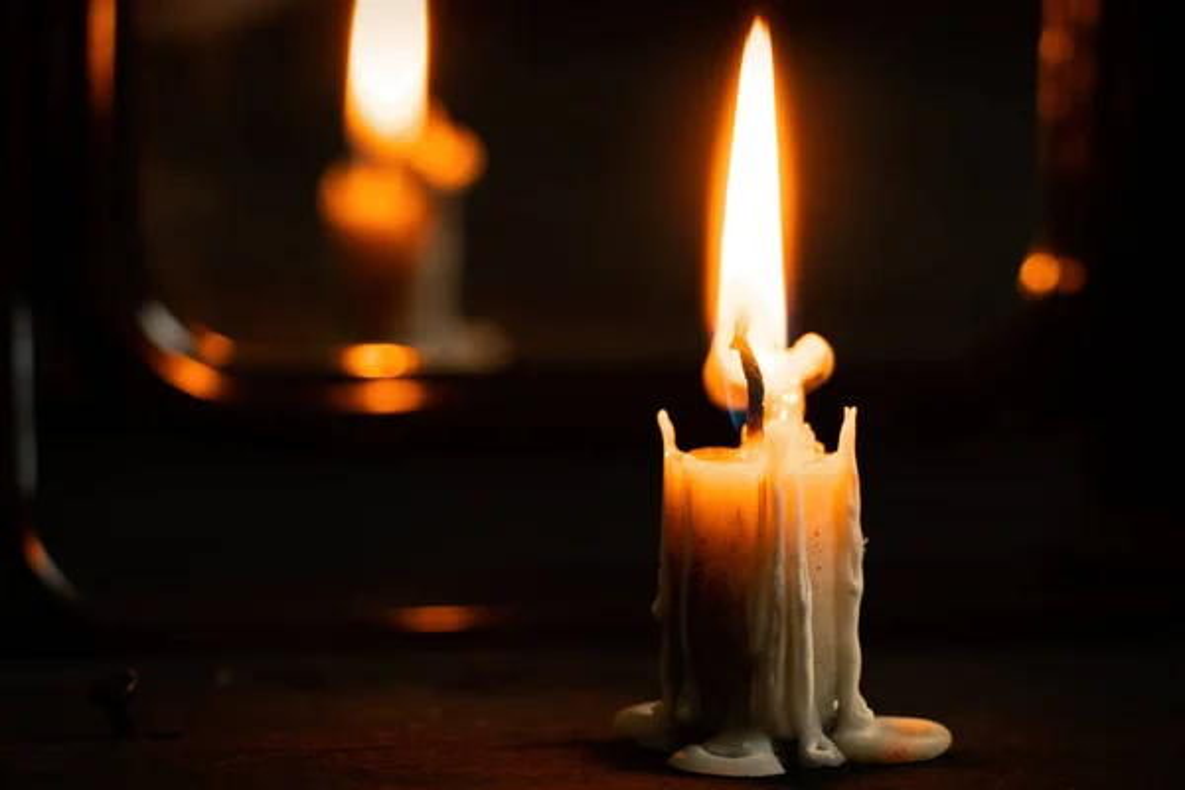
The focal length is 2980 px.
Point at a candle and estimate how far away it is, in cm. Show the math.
Position in the image: (763, 524)
Opposite edges: (757, 20), (775, 773)
Apparent span = √((775 − 757)² + (773 − 20)²) = 753 px
True span ≈ 8.4 cm
Distance from the camera = focal length × true span / apparent span = 2980 × 8.4 / 753 = 33.2 cm
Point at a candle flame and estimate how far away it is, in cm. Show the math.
Position in the image: (749, 224)
Opposite edges: (733, 405), (761, 22)
Apparent span = √((761 − 733)² + (405 − 22)²) = 384 px
True span ≈ 4.4 cm
Distance from the camera = focal length × true span / apparent span = 2980 × 4.4 / 384 = 34.1 cm
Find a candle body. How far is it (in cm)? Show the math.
Position in the image: (755, 583)
Opposite edges: (747, 729), (775, 421)
Apparent span = √((775 − 747)² + (729 − 421)²) = 309 px
True span ≈ 3.4 cm
Distance from the camera = focal length × true span / apparent span = 2980 × 3.4 / 309 = 32.8 cm
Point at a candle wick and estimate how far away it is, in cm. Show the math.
Position in the image: (749, 378)
Opposite edges: (741, 316), (759, 435)
Apparent span = √((759 − 741)² + (435 − 316)²) = 120 px
True span ≈ 1.3 cm
Distance from the camera = focal length × true span / apparent span = 2980 × 1.3 / 120 = 32.3 cm
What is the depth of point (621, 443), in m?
0.477
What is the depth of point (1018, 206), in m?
0.493
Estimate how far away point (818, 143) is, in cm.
51.5
